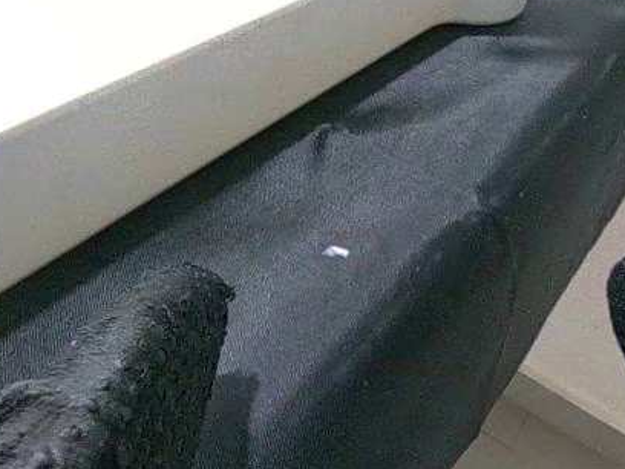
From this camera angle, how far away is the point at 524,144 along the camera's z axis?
18.3cm

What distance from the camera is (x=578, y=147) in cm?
20.5

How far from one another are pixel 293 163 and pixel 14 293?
7.5 cm

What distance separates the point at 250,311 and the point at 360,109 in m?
0.086

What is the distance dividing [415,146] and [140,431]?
0.130 m

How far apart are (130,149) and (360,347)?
0.072 m

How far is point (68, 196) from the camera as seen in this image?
14.3 centimetres

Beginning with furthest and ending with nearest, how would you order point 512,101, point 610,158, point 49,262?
point 610,158, point 512,101, point 49,262

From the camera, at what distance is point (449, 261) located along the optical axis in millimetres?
152

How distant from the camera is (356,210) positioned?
0.523ft

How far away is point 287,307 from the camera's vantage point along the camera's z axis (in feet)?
0.444

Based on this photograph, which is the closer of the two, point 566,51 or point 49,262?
point 49,262

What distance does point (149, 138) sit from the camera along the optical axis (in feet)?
0.505

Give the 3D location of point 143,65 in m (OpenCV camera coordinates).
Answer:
(-0.038, -0.038, 0.144)

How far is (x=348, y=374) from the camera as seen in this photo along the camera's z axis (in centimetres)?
12.6

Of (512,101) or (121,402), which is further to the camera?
(512,101)

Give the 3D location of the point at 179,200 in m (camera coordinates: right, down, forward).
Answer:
(-0.033, -0.009, 0.162)

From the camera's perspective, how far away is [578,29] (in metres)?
0.246

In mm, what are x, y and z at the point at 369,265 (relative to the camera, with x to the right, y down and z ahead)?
(14, 7, 144)

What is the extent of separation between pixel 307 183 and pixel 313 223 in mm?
16

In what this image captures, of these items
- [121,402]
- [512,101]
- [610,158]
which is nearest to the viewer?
[121,402]

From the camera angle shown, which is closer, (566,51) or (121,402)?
(121,402)

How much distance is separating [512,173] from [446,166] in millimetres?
20
